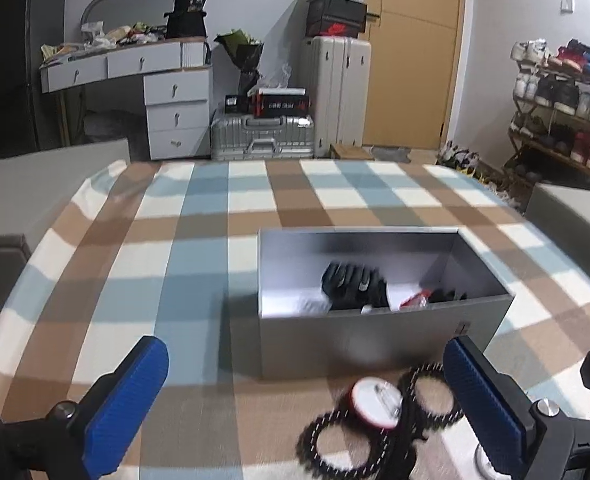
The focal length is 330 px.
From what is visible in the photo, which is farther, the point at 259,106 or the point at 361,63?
the point at 361,63

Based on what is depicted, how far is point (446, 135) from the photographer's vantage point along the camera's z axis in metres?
2.327

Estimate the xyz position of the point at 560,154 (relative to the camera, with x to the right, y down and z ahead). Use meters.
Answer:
(1.235, -0.409, 1.122)

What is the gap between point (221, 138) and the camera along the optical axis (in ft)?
4.642

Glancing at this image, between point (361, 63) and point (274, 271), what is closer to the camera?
point (274, 271)

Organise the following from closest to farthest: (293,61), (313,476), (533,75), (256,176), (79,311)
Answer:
(313,476)
(79,311)
(256,176)
(533,75)
(293,61)

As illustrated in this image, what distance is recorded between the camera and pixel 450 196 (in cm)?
50.9

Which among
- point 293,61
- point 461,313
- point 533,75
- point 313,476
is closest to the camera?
point 313,476

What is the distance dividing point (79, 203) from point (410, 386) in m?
0.438

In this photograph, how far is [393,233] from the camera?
27.1cm

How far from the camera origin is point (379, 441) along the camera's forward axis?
0.547ft

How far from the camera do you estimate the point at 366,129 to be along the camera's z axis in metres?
2.248

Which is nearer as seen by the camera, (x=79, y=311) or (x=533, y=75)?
(x=79, y=311)

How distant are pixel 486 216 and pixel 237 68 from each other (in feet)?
5.897

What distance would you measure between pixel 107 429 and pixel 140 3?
2197 millimetres

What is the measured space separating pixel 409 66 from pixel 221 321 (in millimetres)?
2371

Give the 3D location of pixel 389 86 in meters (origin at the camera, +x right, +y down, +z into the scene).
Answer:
(0.667, -1.097, 2.093)

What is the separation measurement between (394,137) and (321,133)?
90.5cm

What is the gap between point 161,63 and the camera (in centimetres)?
135.2

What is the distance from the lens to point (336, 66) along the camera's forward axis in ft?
4.903

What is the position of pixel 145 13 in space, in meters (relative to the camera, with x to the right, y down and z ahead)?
(-0.904, -1.358, 1.473)

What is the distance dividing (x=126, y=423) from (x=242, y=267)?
25.2 centimetres

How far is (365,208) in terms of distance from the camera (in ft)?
1.468
